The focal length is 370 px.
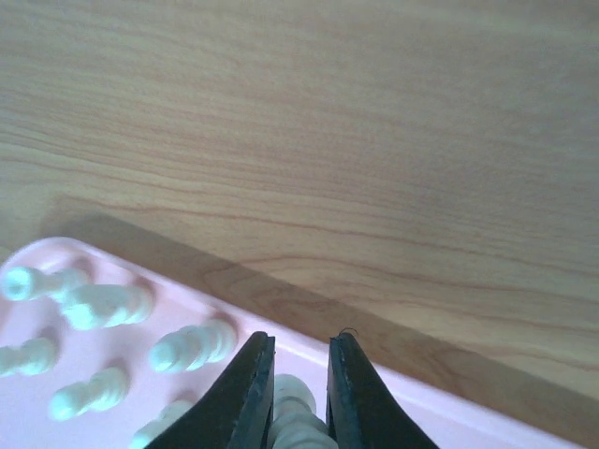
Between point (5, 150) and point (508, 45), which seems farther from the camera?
point (5, 150)

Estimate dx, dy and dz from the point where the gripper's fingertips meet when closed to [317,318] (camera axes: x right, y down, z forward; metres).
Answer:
(0.006, 0.004, 0.053)

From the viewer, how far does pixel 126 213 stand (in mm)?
174

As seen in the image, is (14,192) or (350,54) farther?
(14,192)

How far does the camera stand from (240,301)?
0.511ft

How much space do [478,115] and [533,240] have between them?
2.16 inches

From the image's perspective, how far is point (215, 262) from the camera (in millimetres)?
161

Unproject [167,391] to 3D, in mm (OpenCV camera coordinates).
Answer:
(-55, 70, 152)

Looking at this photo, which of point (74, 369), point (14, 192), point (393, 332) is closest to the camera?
point (393, 332)

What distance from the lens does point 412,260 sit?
0.477 feet

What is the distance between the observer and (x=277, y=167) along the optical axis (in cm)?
16.4

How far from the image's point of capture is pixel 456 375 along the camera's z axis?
0.442 ft

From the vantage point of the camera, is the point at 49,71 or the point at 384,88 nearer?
the point at 384,88

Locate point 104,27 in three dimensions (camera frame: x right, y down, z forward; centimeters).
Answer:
(-10.7, -10.8, 19.9)

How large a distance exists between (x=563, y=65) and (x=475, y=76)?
34 mm

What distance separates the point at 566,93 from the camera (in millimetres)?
145

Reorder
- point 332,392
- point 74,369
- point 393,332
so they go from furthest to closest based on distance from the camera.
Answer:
point 74,369, point 393,332, point 332,392

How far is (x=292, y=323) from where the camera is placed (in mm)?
150

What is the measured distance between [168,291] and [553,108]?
0.574ft

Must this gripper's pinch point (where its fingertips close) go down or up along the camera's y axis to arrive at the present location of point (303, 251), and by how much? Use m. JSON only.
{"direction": "up", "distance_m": 0.022}

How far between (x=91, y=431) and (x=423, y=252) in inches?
6.27

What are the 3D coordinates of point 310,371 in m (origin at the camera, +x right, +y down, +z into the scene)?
(0.004, 0.057, 0.142)

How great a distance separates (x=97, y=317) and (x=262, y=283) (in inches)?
2.45

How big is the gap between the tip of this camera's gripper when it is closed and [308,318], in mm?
54

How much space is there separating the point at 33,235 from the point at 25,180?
1.22 inches

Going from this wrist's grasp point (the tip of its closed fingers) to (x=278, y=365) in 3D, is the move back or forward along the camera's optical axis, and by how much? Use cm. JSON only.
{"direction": "forward", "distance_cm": 4.9}

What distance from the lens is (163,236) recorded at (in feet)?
0.553
